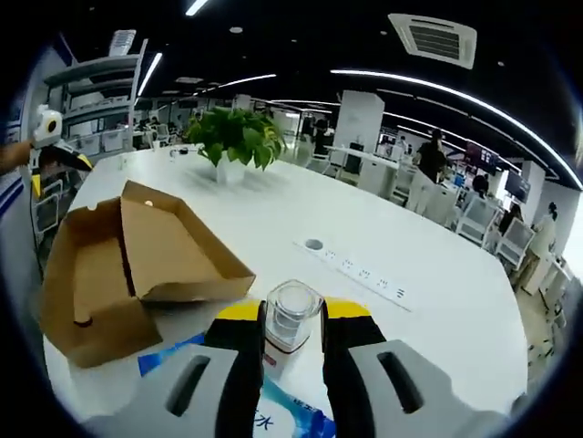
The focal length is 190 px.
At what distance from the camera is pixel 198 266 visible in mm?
256

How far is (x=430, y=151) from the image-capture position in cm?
187.9

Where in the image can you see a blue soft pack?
[273,415]

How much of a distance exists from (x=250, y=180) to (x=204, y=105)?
254.07 inches

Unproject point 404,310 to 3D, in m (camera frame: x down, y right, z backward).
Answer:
(0.166, 0.197, -0.266)

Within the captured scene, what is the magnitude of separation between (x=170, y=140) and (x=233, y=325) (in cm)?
609.9

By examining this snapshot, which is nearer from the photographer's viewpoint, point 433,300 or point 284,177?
point 433,300

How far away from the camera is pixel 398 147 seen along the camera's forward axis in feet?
14.662

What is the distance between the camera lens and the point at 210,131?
1.793 feet

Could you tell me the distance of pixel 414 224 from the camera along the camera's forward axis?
62.2 cm

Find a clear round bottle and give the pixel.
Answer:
[291,315]

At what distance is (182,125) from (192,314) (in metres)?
6.834

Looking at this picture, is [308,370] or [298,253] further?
[298,253]

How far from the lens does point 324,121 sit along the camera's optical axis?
5220 mm

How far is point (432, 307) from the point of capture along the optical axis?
0.269 m

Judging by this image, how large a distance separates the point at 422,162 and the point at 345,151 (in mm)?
1587

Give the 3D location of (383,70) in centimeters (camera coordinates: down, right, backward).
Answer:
(-286.5, 180.5, -266.7)

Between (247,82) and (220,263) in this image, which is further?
(247,82)

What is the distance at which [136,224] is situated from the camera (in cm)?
23.7
